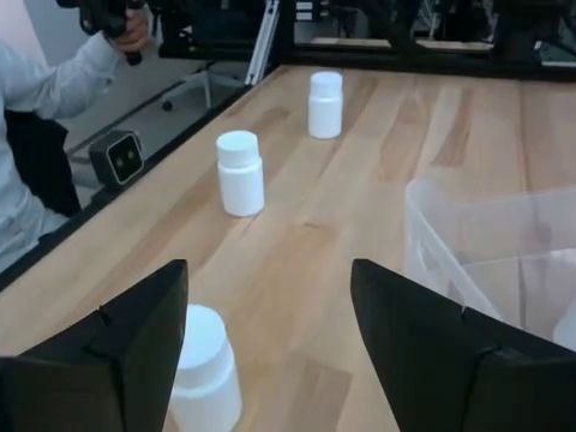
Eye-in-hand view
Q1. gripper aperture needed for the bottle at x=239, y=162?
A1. Maybe 4.0 cm.

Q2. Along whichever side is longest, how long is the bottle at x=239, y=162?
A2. It's about 7.8 cm long.

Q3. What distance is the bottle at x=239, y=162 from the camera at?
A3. Roughly 33.9 cm from the viewpoint.

